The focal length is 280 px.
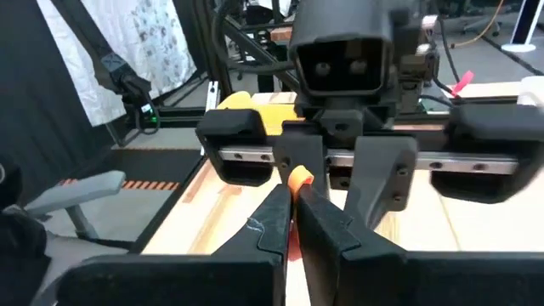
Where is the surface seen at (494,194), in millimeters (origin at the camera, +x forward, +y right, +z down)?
(154, 126, 24)

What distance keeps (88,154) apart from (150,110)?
2.349 m

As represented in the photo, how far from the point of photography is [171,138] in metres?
2.767

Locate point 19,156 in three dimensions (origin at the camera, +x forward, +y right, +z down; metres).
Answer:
(1.989, -1.826, 0.039)

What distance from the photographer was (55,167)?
2.252 metres

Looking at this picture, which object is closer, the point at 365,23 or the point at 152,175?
the point at 365,23

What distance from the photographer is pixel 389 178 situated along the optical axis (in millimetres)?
134

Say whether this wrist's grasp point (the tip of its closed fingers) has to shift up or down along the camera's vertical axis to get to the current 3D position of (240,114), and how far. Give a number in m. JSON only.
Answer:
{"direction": "up", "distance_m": 0.042}

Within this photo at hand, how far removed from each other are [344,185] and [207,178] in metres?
0.338

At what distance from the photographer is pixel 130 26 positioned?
288.6cm

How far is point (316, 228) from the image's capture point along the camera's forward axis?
0.075 metres

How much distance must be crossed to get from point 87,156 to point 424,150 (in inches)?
117.75

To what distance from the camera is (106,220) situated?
1.811 m

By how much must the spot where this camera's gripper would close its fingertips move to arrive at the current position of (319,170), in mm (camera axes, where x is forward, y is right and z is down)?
(35, 15, -9)

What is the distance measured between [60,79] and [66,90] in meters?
0.100

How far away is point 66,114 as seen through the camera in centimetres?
233.3

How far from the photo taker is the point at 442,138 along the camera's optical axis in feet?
0.474

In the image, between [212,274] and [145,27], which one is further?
[145,27]

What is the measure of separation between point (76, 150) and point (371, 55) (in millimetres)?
2904

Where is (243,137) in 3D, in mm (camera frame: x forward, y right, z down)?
(185, -18, -10)

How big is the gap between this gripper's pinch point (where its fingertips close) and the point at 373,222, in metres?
0.048

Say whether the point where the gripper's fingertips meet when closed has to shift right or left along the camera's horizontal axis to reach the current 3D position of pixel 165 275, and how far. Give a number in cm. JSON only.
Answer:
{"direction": "left", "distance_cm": 2.3}

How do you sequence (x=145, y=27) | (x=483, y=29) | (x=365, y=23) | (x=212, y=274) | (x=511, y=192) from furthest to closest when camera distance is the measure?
1. (x=483, y=29)
2. (x=145, y=27)
3. (x=511, y=192)
4. (x=365, y=23)
5. (x=212, y=274)

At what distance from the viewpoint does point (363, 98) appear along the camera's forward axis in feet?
0.506

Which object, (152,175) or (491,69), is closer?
(152,175)

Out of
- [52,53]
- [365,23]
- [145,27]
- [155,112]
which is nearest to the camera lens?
[365,23]

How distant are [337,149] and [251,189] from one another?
28.1cm
